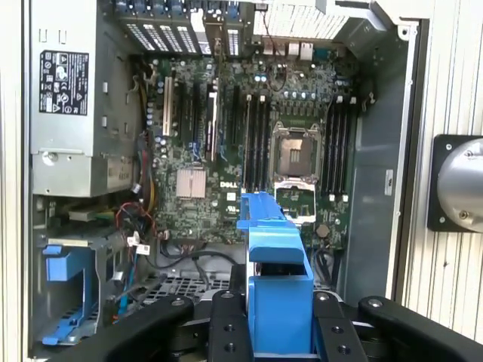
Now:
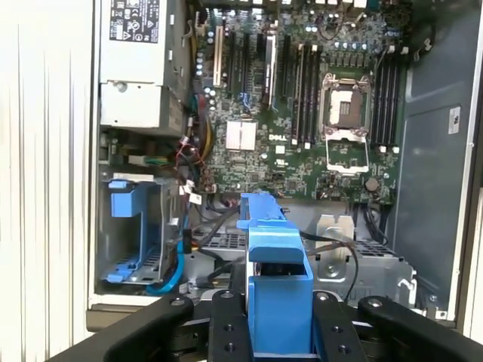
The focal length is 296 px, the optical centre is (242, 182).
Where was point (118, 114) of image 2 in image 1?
[49, 183]
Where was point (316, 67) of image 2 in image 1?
[266, 116]
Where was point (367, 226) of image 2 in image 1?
[321, 269]
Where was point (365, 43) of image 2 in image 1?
[315, 92]
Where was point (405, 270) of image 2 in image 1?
hidden
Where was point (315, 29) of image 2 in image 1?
[265, 79]
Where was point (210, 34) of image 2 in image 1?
[160, 84]
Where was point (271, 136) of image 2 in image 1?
[222, 184]
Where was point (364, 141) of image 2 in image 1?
[313, 189]
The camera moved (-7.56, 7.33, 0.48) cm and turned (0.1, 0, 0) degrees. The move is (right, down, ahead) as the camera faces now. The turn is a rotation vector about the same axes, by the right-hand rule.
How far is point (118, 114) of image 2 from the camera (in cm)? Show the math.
In image 1: (49, 183)
Lens distortion: small
Without the rotation = (49, 183) rotated by (-0.1, 0, 0) degrees = (49, 184)
Disparity in y = 184 - 114 = 70 px
Pixels from centre = 184 - 182 = 2 px
Depth = (focal length · move down - pixels from centre · move ahead) / disparity = (296 · 7.33 - 2 · 0.48) / 70 = (2169.68 - 0.96) / 70 = 2168.72 / 70 = 31.0 cm
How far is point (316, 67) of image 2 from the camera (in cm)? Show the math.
In image 1: (266, 116)
Lens distortion: small
Without the rotation = (266, 116) rotated by (-0.1, 0, 0) degrees = (266, 117)
Disparity in x = 266 - 316 = -50 px
Pixels from centre = 266 - 242 = 24 px
Depth = (focal length · move right - pixels from centre · move ahead) / disparity = (296 · (-7.56) - 24 · 0.48) / (-50) = (-2237.76 - 11.52) / (-50) = -2249.28 / (-50) = 45.0 cm
